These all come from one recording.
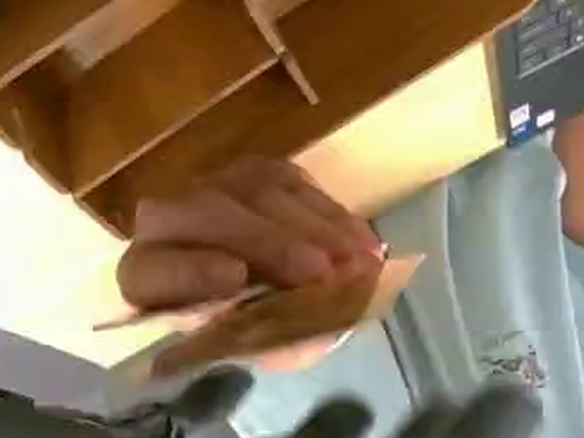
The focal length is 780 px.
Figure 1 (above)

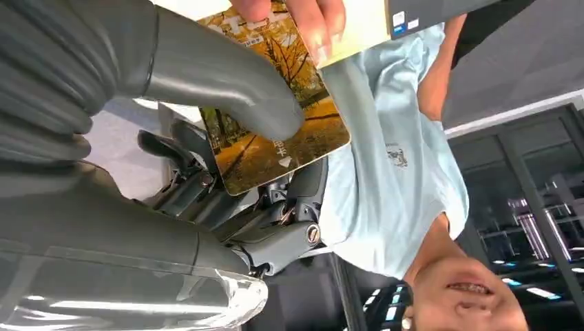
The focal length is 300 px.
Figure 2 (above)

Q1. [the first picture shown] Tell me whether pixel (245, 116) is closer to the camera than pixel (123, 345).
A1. Yes.

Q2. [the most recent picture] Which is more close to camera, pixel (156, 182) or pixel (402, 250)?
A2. pixel (402, 250)

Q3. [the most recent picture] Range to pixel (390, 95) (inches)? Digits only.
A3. 23.2

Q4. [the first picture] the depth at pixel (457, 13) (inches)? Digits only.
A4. 12.0

